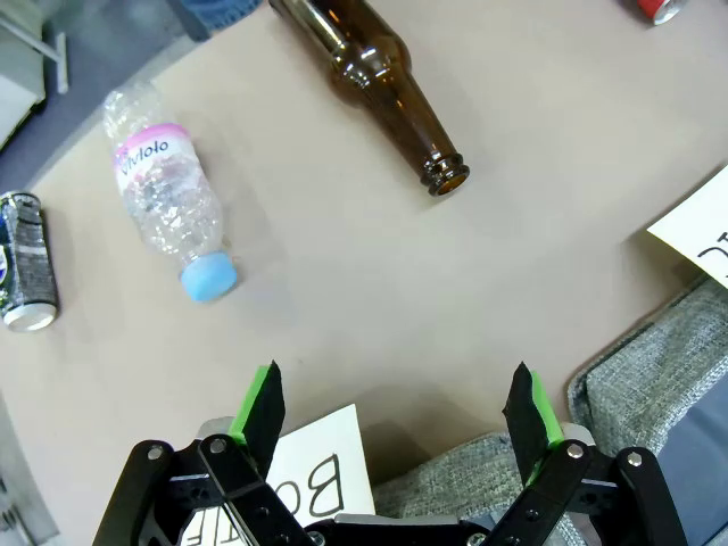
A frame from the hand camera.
In camera coordinates, pixel (30, 140) has a depth of 1196 millimeters.
The range from the camera to pixel (148, 423) is 243 millimeters.
The real-world distance between pixel (216, 451) and pixel (148, 423) is approximately 188 millimeters.
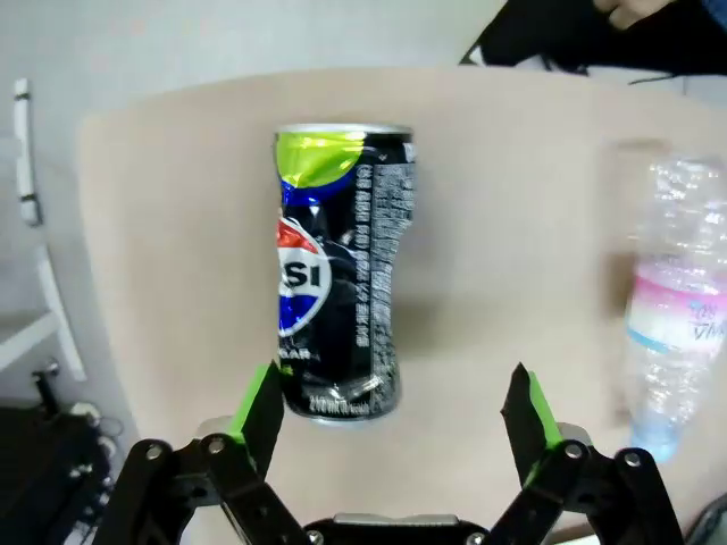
In camera coordinates, pixel (55, 366) has a depth of 1028 millimeters.
The range from the camera to the can seen at (337, 273) is 137 millimeters.
The real-world distance between pixel (526, 519) and the can seen at (337, 273) is approximately 94 millimeters.
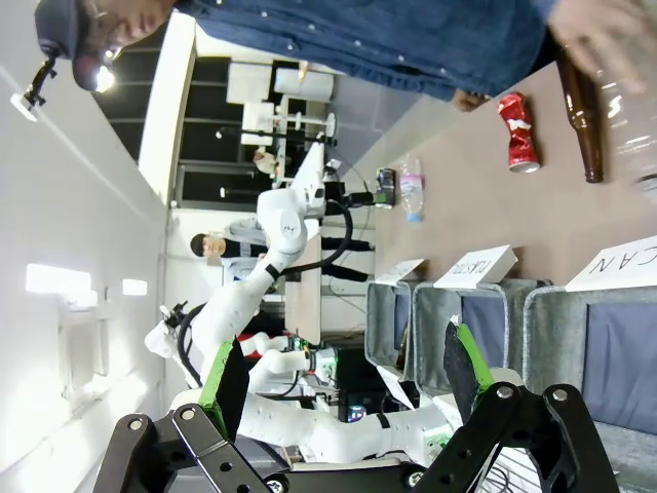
In camera coordinates, the red can seen at (517, 133) has a depth of 524 millimeters.
The range from the camera to pixel (570, 330) is 425 millimeters.
The real-world distance between the red can seen at (517, 133) and pixel (605, 103) is approximately 159 millimeters.
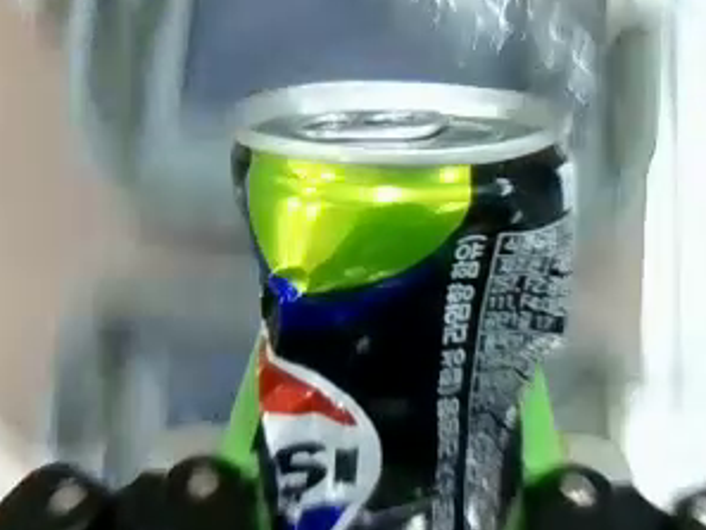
In camera coordinates, the black-blue can seen at (402, 284) has a depth of 111 millimeters.
The range from the camera to pixel (543, 426) is 117 millimeters.
The real-world distance between pixel (353, 326) and the black-blue can seen at (402, 284) is approximately 9 millimeters.
